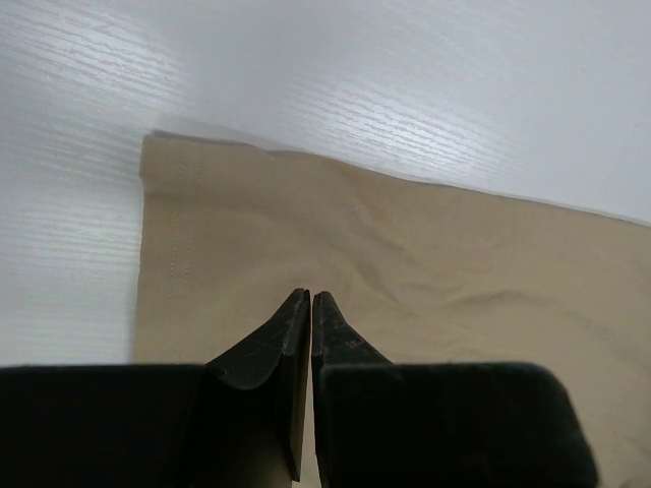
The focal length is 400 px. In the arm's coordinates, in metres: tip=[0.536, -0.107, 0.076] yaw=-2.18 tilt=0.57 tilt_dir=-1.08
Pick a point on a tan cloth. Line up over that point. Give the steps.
Tan cloth: at (444, 273)
Going straight down, the gripper lands at: (286, 243)
Offset right in the picture: about 0.090 m
Offset up in the picture: about -0.029 m
Picture right, in the arm's axes = (cos(yaw), sin(yaw)) = (cos(-2.18), sin(-2.18)) = (-0.572, -0.820)
Picture up, in the arm's axes = (-sin(yaw), cos(yaw)) = (0.820, -0.572)
Move = offset right * picture right + offset up * picture up = 0.090 * (-0.572, -0.820) + (-0.029) * (0.820, -0.572) = (-0.075, -0.057) m
Target = tip + move = (0.536, -0.107) + (-0.075, -0.057) = (0.461, -0.164) m
Length of the move = sqrt((-0.075)^2 + (-0.057)^2) = 0.094 m
Lined up to begin with (within 0.02 m)? 0.094 >= 0.02, so no
